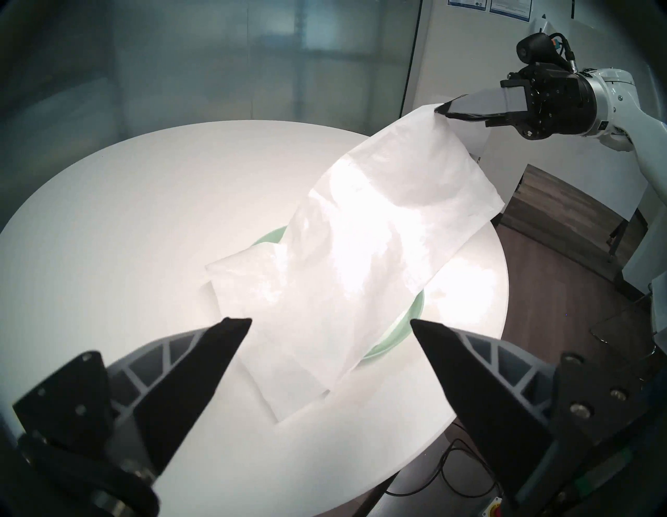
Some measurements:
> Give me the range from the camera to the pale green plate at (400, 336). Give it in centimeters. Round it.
Roughly 22 centimeters from the viewpoint.
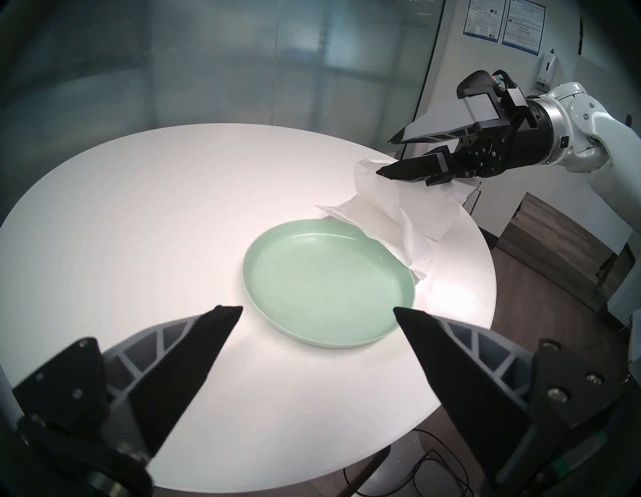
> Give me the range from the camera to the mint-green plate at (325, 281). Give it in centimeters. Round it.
Roughly 27 centimeters from the viewpoint.
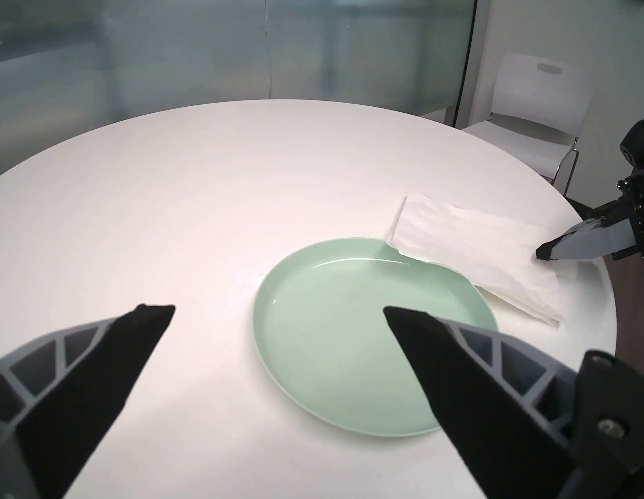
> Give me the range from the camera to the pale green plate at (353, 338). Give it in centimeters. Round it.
Roughly 27 centimeters from the viewpoint.
